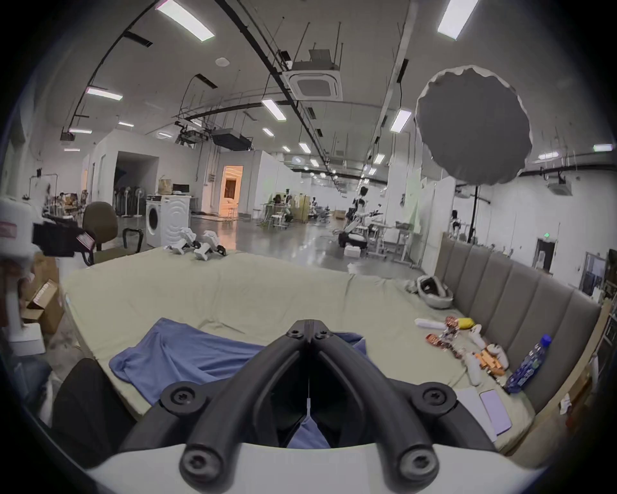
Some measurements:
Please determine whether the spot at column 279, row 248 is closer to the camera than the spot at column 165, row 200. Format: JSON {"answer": false}
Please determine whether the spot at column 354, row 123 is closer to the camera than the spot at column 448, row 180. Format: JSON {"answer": false}
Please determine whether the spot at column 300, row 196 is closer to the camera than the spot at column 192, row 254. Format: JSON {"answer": false}
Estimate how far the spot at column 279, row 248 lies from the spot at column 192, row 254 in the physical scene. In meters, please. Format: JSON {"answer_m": 2.64}
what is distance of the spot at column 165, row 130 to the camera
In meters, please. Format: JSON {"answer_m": 5.03}
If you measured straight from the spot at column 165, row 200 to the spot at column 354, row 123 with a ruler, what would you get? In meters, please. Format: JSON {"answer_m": 7.56}
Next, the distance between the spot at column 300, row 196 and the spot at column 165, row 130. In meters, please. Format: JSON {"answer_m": 6.74}
